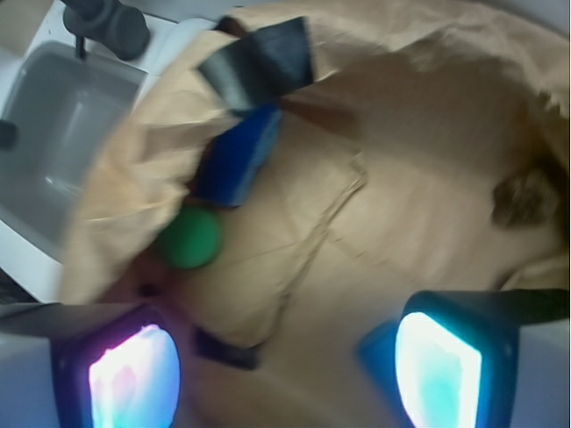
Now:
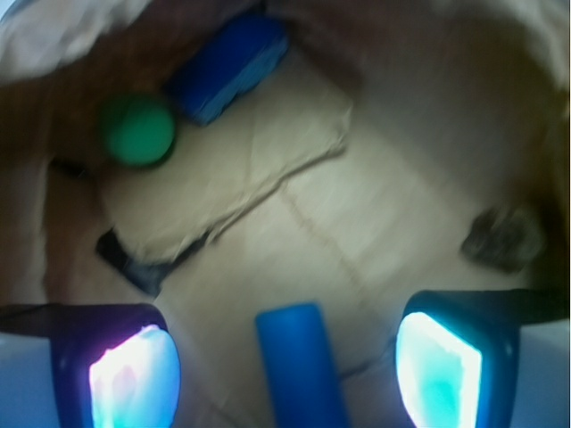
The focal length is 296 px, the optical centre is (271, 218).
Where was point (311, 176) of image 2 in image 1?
[347, 213]
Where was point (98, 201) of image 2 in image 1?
[175, 308]
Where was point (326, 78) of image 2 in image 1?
[323, 128]
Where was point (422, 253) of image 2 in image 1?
[464, 238]
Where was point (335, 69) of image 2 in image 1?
[327, 117]
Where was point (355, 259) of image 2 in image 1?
[413, 265]
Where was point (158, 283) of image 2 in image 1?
[258, 354]
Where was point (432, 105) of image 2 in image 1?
[422, 117]
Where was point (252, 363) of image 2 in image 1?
[366, 386]
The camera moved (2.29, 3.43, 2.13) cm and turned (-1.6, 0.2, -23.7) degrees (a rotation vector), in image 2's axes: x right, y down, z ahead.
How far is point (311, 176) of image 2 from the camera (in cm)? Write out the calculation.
Same point in image 1: (347, 213)
Lens distortion: small
Corrected for the turn = (347, 213) rotated by (1.6, -0.2, 23.7) degrees = (343, 236)
Shift in y = 236 - 176 = 60 px
Pixels from centre = 236 - 218 = 18 px
Depth = (focal length * move down - pixels from centre * move ahead) / shift = (296 * 3.43 - 18 * 2.13) / 60 = (1015.28 - 38.34) / 60 = 976.94 / 60 = 16.3 cm
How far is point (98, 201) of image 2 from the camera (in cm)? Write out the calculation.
Same point in image 1: (175, 308)
Lens distortion: small
Corrected for the turn = (175, 308) rotated by (1.6, -0.2, 23.7) degrees = (148, 253)
Shift in y = 253 - 201 = 52 px
Pixels from centre = 253 - 218 = 35 px
Depth = (focal length * move down - pixels from centre * move ahead) / shift = (296 * 3.43 - 35 * 2.13) / 52 = (1015.28 - 74.55) / 52 = 940.73 / 52 = 18.1 cm
